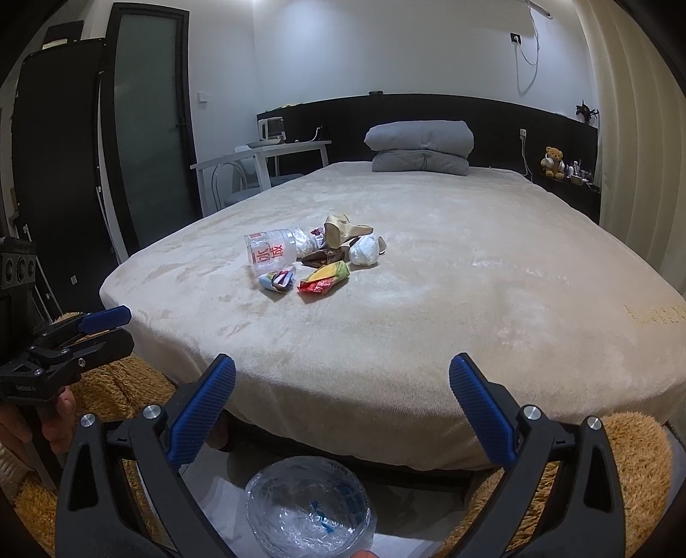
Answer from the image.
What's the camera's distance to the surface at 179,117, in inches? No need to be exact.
About 49 in.
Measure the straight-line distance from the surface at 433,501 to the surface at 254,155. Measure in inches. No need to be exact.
About 62 in.
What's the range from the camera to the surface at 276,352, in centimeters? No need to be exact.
About 30 cm.
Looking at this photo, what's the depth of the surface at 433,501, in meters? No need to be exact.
About 0.43 m.
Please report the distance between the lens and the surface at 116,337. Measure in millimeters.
About 114 mm.
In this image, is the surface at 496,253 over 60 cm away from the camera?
No.
